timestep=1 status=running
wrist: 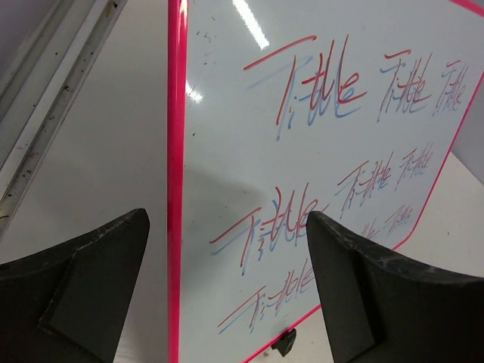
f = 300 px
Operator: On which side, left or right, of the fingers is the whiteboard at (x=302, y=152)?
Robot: Hmm, right.
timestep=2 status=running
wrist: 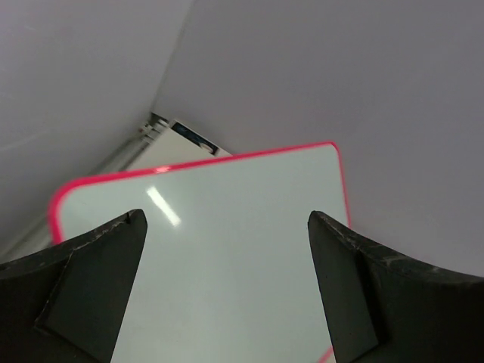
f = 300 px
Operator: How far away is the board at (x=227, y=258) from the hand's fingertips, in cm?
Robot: Distance is 16.8cm.
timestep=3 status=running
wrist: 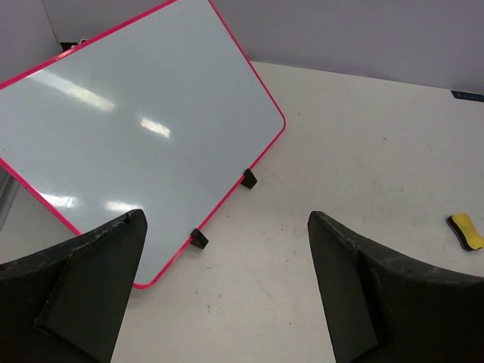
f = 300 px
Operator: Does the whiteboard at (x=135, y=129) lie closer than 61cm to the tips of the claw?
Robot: Yes
